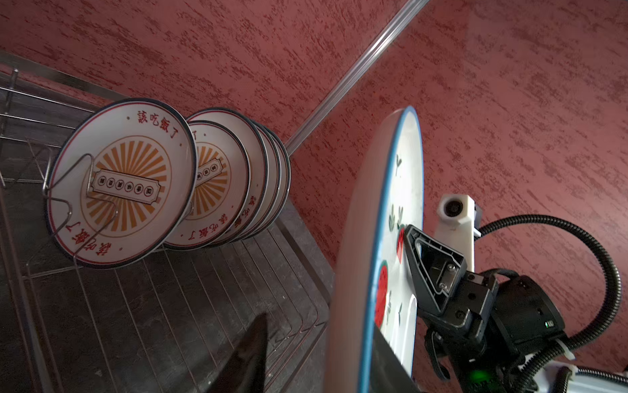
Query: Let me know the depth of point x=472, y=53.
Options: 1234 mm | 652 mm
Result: 652 mm
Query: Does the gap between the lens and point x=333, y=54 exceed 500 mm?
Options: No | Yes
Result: Yes
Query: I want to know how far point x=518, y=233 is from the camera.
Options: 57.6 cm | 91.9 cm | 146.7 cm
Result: 57.6 cm
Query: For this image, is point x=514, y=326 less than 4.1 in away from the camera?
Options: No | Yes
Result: No
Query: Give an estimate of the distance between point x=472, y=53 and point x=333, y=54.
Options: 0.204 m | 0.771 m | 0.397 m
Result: 0.397 m
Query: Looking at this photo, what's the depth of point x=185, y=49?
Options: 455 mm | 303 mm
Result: 455 mm
